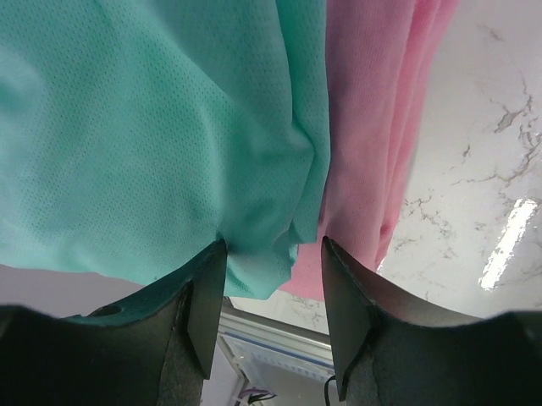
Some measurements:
[INFO] Distance (pixel <457, 60>, pixel <120, 266>) (centimetres): 17.0
[INFO] pixel <120, 266> depth from viewpoint (centimetres): 14.6
[INFO] 3D distance between pixel <240, 346> and pixel <514, 219> (centimetres): 42.4
[INFO] closer to viewer pixel <269, 387> vs pixel <401, 293>: pixel <401, 293>
[INFO] pixel <19, 178> to pixel <269, 387> straight line (centimetres): 60.0
[INFO] camera-to-pixel <240, 346> distance (centimetres): 50.2
[INFO] pixel <514, 219>/pixel <457, 60> closer to camera: pixel <457, 60>
